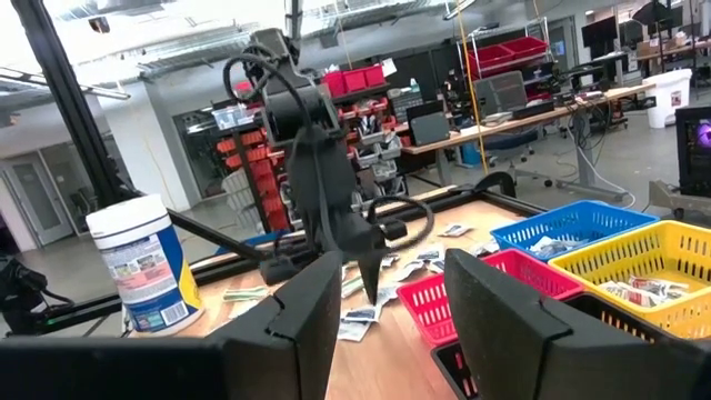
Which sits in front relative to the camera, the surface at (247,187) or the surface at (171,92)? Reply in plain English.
In the depth comparison of the surface at (247,187) and the surface at (171,92), the closer one is the surface at (247,187).

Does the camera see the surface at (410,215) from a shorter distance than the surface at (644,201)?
yes

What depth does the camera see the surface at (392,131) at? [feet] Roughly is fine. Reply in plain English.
The camera is separated from the surface at (392,131) by 8 ft.

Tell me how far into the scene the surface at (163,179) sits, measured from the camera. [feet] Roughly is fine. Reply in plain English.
The surface at (163,179) appears at a camera distance of 17 ft.

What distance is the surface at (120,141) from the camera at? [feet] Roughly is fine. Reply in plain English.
From where the picture was taken, the surface at (120,141) is about 16 ft away.

